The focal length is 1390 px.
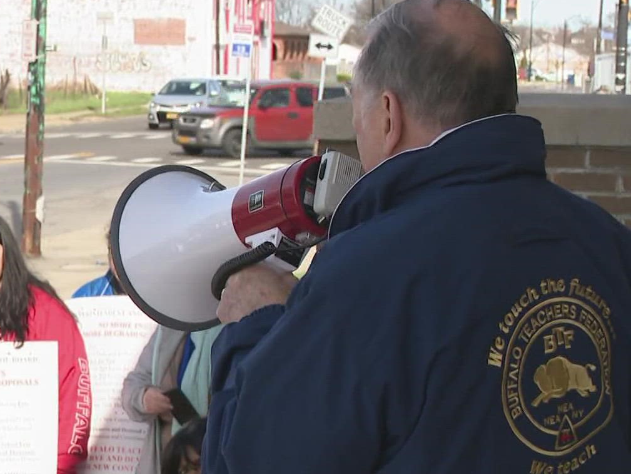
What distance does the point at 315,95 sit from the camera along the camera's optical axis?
3260cm

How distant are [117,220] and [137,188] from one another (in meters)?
0.08

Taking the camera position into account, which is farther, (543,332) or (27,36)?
(27,36)

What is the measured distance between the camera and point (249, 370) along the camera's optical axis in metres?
1.95

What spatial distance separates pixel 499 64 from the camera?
79.9 inches

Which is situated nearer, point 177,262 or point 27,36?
point 177,262

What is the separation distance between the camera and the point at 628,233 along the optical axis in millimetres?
2194

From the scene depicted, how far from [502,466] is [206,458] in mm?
453

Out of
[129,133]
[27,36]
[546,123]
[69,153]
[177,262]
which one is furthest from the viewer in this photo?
[129,133]

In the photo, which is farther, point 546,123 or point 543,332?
point 546,123

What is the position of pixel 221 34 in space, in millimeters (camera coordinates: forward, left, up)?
(71758, 4878, 10420)

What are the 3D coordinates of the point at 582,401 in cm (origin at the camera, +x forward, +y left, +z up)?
(194, -37, -23)

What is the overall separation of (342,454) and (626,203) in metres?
3.24

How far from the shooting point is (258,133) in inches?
1250

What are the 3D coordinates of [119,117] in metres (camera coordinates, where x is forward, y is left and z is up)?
(53.90, 7.64, 4.65)

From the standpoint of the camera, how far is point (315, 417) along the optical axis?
1887mm

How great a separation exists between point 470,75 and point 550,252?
0.28 meters

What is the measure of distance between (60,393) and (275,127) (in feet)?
88.3

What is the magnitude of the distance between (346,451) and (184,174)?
938 mm

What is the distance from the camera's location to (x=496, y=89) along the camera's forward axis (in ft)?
6.65

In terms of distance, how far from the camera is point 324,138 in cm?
486

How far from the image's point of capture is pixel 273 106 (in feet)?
105

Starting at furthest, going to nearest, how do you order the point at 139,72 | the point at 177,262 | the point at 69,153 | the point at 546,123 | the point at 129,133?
the point at 139,72, the point at 129,133, the point at 69,153, the point at 546,123, the point at 177,262
